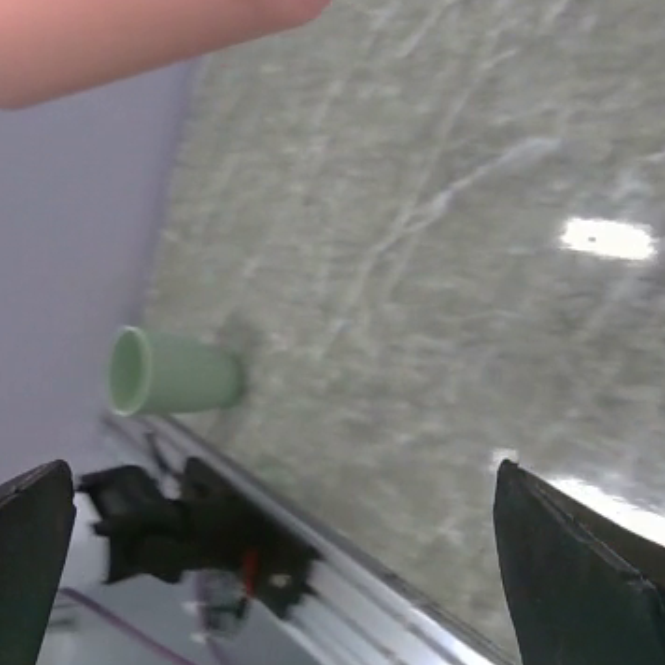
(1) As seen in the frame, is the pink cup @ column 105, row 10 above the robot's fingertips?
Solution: Yes.
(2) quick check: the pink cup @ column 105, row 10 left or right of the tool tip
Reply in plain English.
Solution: The lateral correction needed for the pink cup @ column 105, row 10 is to the left.
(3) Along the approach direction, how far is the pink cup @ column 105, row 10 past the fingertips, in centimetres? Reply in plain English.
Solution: To be level with the pink cup @ column 105, row 10, the gripper must still advance 12 cm.
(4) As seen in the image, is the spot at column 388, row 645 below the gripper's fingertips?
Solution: Yes.
